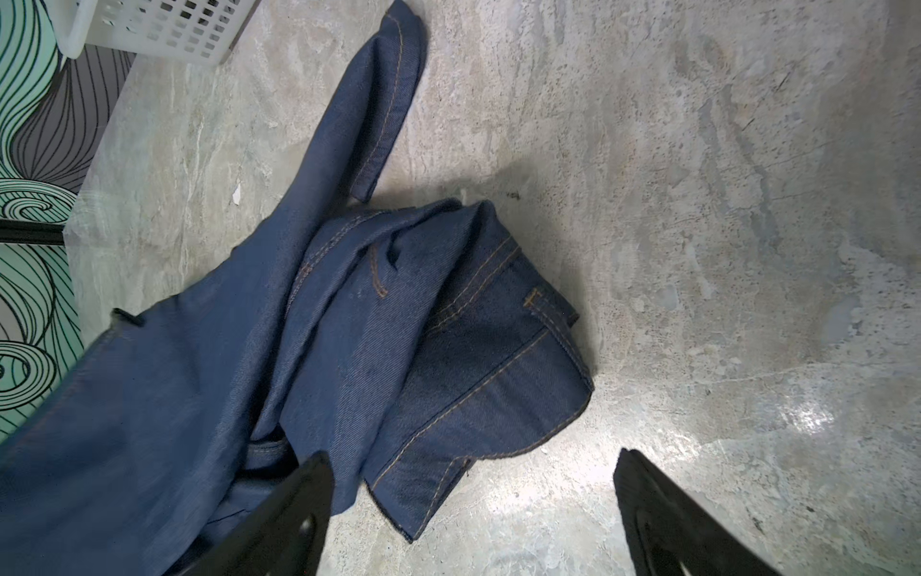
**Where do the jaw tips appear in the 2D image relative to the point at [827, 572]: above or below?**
above

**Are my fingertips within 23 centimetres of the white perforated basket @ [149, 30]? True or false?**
false

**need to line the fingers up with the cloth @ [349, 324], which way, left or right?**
left

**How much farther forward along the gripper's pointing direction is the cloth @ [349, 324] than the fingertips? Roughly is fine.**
about 0.09 metres

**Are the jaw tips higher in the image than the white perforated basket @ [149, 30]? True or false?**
false

